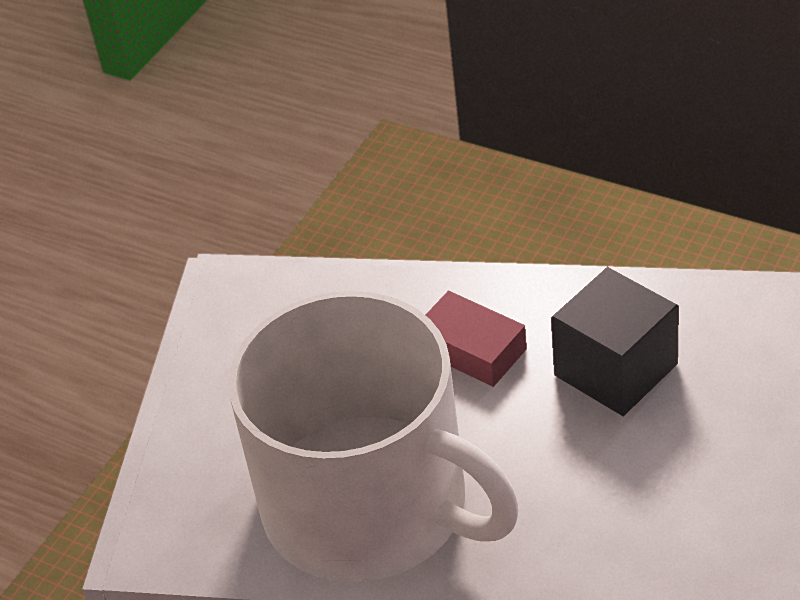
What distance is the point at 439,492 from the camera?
70.3cm

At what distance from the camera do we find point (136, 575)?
0.730 m

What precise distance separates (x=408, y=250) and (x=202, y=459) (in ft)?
2.597

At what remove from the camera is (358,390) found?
0.758 meters

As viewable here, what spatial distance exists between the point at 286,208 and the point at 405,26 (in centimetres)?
49.1

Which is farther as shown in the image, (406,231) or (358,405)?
(406,231)

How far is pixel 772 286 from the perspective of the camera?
31.73 inches

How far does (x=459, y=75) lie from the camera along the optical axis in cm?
181.4

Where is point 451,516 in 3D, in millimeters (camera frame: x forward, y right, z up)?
(705, 20, -86)

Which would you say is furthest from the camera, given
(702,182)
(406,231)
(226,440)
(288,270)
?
(702,182)

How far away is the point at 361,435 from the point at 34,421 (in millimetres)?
1896

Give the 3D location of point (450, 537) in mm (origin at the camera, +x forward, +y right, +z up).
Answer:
(727, 21, -97)

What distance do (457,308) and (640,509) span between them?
0.129 meters

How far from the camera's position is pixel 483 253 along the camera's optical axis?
1.535 m

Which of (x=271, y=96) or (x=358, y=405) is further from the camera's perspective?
(x=271, y=96)

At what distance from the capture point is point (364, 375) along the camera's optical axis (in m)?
0.751

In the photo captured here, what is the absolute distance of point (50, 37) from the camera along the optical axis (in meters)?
3.235

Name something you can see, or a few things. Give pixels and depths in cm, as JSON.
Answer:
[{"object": "mug", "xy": [350, 401], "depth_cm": 76.3}]
